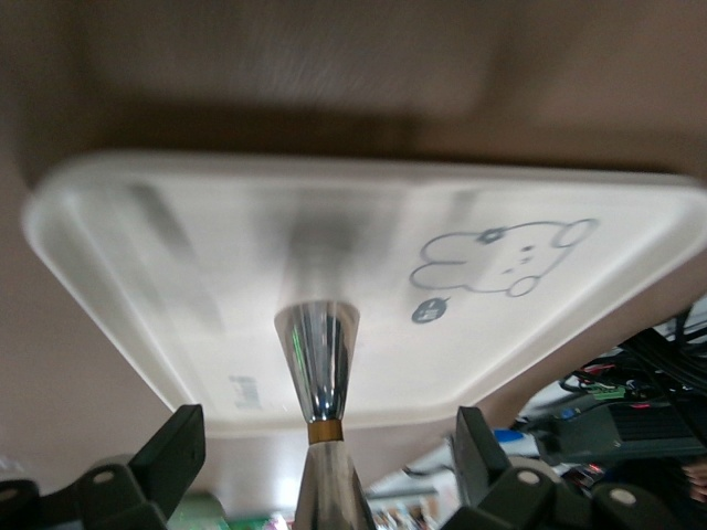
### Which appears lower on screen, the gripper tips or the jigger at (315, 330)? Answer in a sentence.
The gripper tips are lower in the camera image.

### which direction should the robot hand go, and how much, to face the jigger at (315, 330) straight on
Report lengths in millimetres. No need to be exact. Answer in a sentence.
The alignment correction needed for the jigger at (315, 330) in the gripper frame is 8 millimeters left and 32 millimeters up.

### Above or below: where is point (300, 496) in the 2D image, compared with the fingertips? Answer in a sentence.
In the 2D image, point (300, 496) is below the fingertips.

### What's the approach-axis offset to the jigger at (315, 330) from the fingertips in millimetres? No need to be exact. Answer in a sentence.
The jigger at (315, 330) lies ahead of the gripper tips, along the gripper axis, by 31 millimeters.

